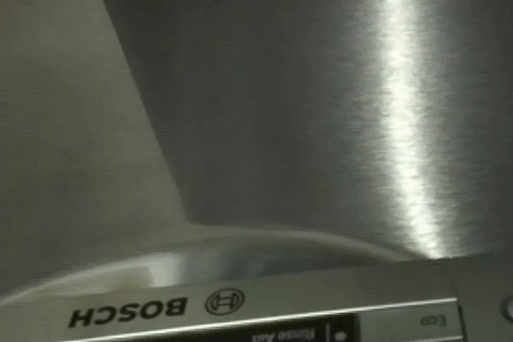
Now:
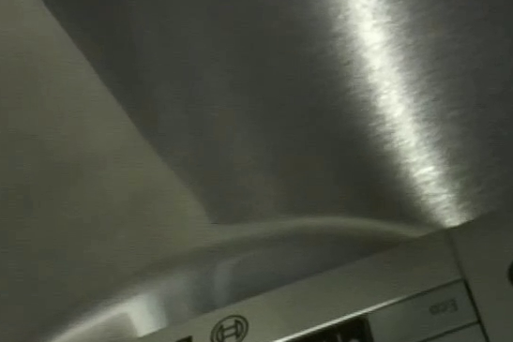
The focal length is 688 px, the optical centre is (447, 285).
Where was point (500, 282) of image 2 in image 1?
[490, 310]
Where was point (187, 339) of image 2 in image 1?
[182, 300]
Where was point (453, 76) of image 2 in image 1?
[483, 146]
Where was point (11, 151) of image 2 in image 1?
[57, 123]
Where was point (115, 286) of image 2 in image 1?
[122, 252]
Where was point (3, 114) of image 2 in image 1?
[58, 93]
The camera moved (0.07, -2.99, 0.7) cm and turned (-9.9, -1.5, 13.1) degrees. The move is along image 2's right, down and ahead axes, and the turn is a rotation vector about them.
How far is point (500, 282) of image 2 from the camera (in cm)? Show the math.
In image 1: (490, 310)
Lens distortion: small
With the camera's turn undone = (490, 310) rotated by (9.9, 1.5, -13.1) degrees = (499, 179)
Disparity in y = 179 - 282 = -103 px
Pixels from centre = 179 - 285 = -106 px
Depth = (focal length · move down - pixels from centre · move ahead) / disparity = (688 · (-2.99) - (-106) · 0.7) / (-103) = (-2057.12 - (-74.2)) / (-103) = -1982.92 / (-103) = 19.3 cm
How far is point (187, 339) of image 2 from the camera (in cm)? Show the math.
In image 1: (182, 300)
Lens distortion: small
With the camera's turn undone = (182, 300) rotated by (9.9, 1.5, -13.1) degrees = (198, 240)
Disparity in y = 240 - 339 = -99 px
Pixels from centre = 240 - 285 = -45 px
Depth = (focal length · move down - pixels from centre · move ahead) / disparity = (688 · (-2.99) - (-45) · 0.7) / (-99) = (-2057.12 - (-31.5)) / (-99) = -2025.62 / (-99) = 20.5 cm
